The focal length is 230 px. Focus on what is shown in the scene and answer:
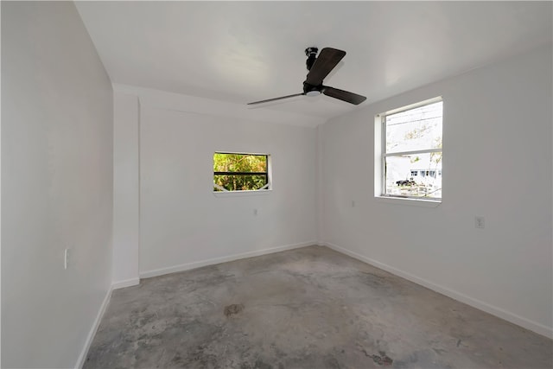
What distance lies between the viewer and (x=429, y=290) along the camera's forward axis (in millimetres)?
2844

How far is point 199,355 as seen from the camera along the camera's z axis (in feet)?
5.96

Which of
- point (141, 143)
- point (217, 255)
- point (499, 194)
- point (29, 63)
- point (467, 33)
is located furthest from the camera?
point (217, 255)

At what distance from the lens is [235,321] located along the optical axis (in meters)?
2.24

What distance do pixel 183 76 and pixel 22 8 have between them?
1.75m

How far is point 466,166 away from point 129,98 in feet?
13.6

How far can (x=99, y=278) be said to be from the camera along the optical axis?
7.48 ft

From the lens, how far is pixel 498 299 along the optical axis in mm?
2326

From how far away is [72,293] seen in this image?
157 centimetres

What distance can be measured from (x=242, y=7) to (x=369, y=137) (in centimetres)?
274

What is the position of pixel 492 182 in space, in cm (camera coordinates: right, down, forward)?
(221, -2, 237)

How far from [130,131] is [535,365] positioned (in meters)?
4.49

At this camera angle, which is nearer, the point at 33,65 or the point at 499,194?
the point at 33,65

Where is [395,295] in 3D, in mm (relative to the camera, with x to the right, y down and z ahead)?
(1397, 1300, 2723)

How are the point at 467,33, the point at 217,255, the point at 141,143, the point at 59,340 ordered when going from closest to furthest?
1. the point at 59,340
2. the point at 467,33
3. the point at 141,143
4. the point at 217,255

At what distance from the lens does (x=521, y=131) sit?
2174 mm

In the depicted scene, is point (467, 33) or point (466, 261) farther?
point (466, 261)

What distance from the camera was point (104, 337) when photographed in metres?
2.00

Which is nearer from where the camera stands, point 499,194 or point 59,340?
point 59,340

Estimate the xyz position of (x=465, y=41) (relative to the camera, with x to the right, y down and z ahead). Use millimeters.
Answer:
(1613, -1226, 1979)

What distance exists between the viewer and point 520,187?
219 centimetres

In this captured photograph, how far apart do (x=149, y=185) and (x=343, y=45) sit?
2.95m

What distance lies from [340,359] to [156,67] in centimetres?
323
